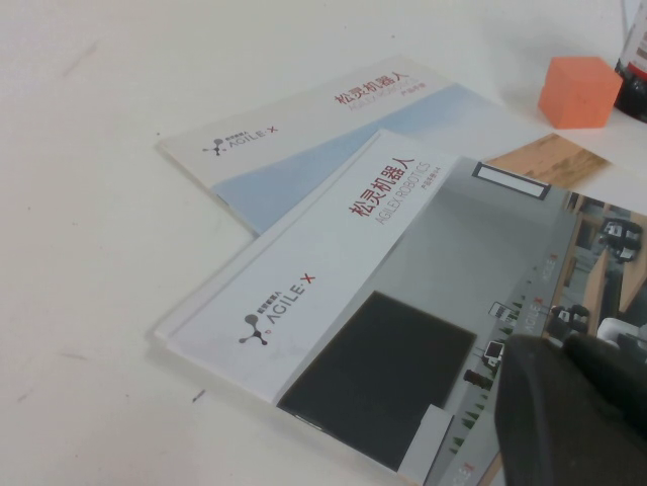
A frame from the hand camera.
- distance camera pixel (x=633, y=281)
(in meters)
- I'd estimate 0.295m.
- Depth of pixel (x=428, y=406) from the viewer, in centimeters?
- Its depth is about 24.7cm.
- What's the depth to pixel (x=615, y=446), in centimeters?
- Looks like 7.9cm.
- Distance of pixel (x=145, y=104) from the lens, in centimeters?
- That's 41.6cm.
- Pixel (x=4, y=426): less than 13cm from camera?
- No
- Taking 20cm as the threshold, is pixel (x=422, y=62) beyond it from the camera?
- Yes
